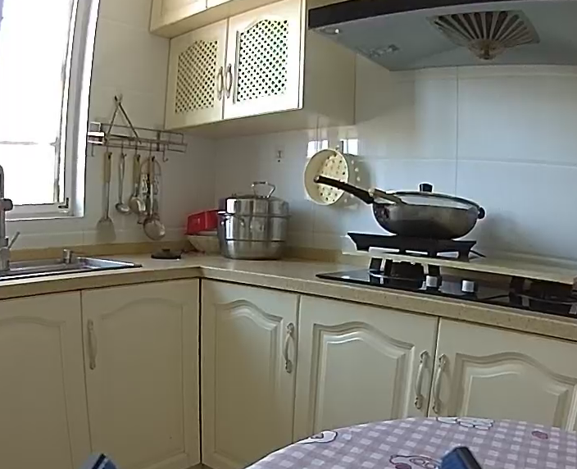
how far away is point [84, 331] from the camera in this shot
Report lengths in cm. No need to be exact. Its depth is about 129 centimetres.
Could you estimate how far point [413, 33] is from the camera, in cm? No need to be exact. Close to 144 centimetres.
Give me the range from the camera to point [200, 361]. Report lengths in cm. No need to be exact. Around 164 centimetres.
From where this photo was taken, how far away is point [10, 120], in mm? 1757 millimetres.
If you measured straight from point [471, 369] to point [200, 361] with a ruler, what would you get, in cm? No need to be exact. ~93 centimetres
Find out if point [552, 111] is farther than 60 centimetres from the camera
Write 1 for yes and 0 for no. 1
